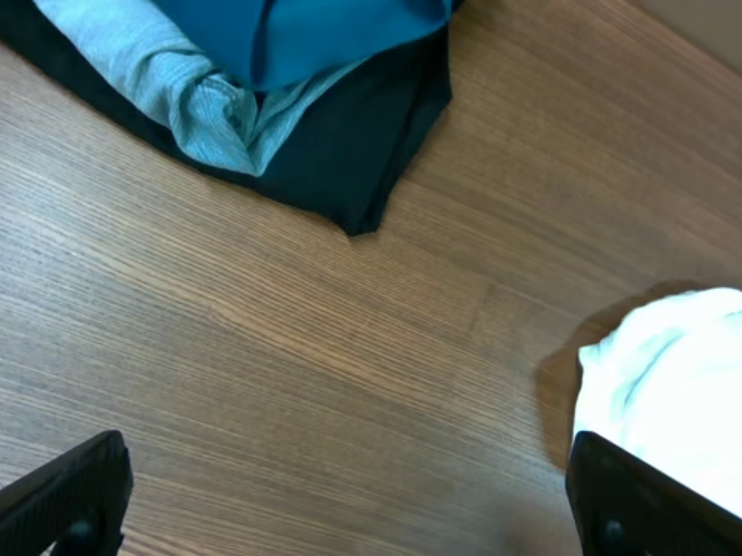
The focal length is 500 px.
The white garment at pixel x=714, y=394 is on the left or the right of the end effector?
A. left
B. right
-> B
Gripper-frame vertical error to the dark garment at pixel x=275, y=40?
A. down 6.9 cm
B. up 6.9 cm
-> B
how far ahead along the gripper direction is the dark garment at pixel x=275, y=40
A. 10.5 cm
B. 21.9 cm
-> B
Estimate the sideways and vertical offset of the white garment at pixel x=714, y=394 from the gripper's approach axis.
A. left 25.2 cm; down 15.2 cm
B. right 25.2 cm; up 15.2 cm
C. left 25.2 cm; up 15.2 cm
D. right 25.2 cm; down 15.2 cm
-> D
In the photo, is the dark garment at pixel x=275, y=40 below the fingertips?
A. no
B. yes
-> A
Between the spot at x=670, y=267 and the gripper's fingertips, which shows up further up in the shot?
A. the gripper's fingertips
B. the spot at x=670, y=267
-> B
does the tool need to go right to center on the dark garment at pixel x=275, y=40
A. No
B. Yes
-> A
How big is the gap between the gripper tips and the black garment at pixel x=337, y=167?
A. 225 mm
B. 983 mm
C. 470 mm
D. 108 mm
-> A
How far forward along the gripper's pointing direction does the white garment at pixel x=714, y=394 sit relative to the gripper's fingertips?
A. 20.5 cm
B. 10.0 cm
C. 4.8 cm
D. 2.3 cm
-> A
